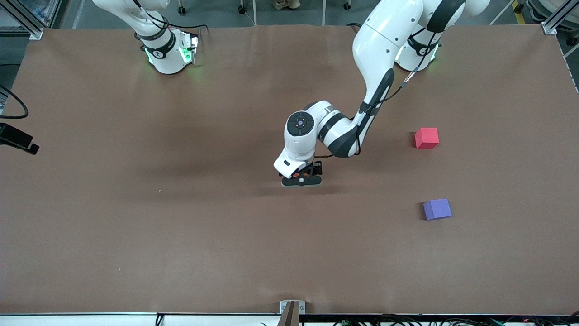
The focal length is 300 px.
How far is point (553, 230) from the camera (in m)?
1.02
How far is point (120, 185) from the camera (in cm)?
111.9
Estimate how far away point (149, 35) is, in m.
1.10
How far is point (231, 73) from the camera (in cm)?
128.8
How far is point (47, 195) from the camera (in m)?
1.11
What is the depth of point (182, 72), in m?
1.29
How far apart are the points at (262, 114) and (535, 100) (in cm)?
112.6
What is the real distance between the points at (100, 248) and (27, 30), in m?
1.10
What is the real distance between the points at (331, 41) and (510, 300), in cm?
117.8
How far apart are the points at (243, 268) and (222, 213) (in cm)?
20.6
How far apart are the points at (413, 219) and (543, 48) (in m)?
1.02
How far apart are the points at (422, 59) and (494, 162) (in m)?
0.49
